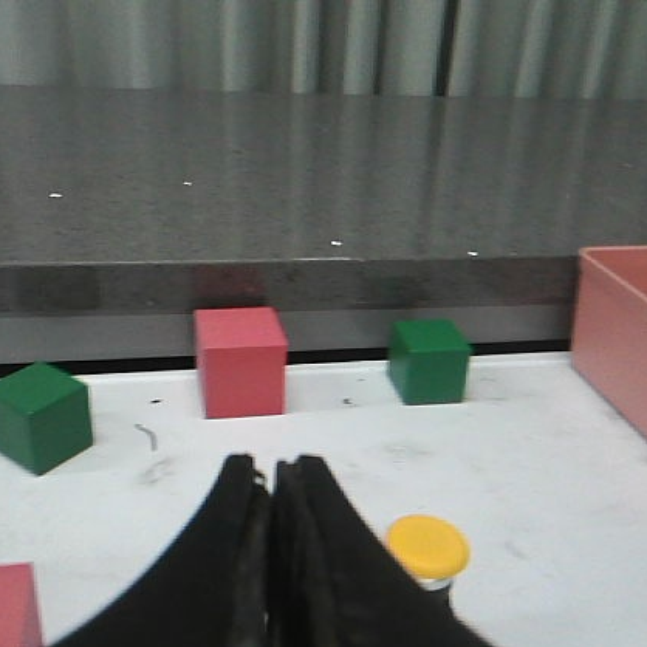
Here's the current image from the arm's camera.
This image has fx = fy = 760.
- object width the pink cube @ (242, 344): 0.06 m
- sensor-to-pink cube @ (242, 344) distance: 0.53 m
